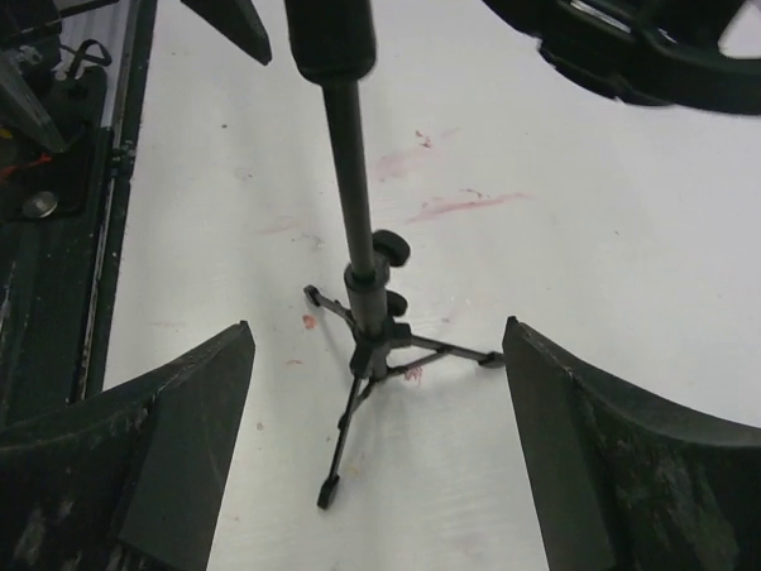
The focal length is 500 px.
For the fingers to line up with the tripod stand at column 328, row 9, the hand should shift 10 millimetres left.
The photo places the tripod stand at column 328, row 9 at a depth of 112 millimetres.
